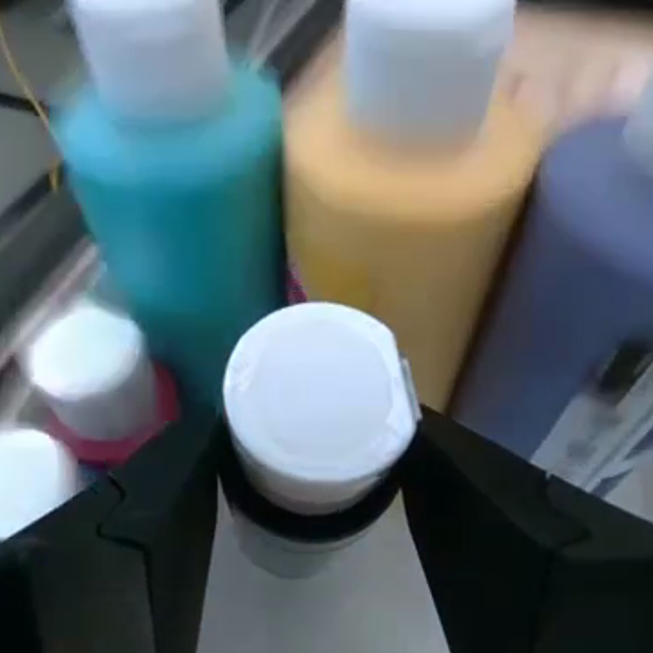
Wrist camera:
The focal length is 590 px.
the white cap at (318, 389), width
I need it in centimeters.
roughly 2.6 cm
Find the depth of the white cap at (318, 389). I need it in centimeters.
roughly 8.4 cm
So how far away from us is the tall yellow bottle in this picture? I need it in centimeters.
roughly 10.2 cm
